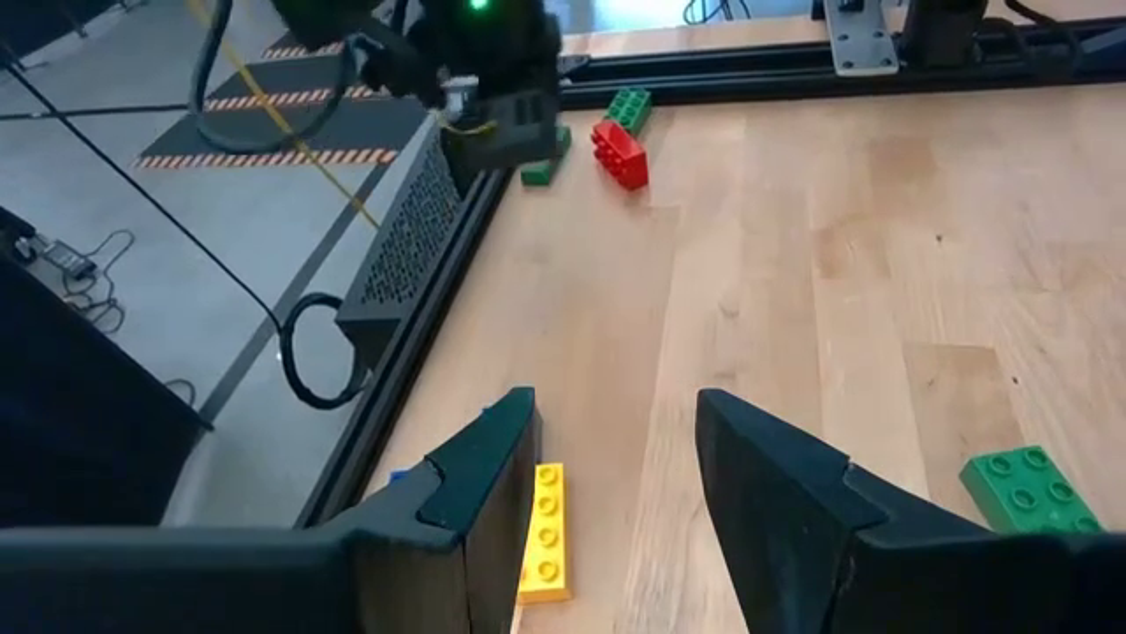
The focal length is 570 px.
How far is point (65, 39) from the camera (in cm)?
375.2
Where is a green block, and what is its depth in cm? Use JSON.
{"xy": [1026, 499], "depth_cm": 24.9}
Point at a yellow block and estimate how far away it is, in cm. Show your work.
Location: (546, 589)
Edges: (544, 465), (544, 601)
Size in pixels = 601 - 465 = 136 px
Actual size: about 6.5 cm
Depth = focal length * actual size / size in pixels = 570 * 6.5 / 136 = 27.2 cm
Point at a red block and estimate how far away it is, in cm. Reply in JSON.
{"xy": [620, 152], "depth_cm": 46.3}
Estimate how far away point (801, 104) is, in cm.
51.5
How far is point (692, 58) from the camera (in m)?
0.565
